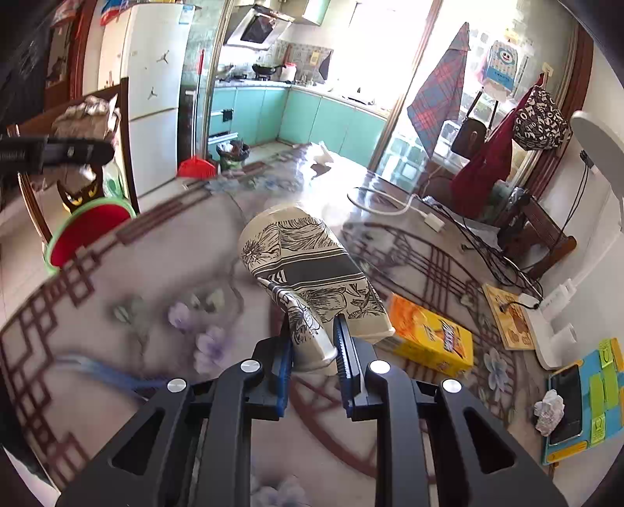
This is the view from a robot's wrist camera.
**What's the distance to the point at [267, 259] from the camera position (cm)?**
10.6 centimeters

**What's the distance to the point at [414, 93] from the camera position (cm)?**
80.0 centimeters

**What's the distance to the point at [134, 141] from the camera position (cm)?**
111.6 centimeters

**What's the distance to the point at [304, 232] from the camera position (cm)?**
11.3 centimeters

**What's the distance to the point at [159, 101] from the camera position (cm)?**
109.1 centimeters

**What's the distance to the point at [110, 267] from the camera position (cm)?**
22.7 centimeters

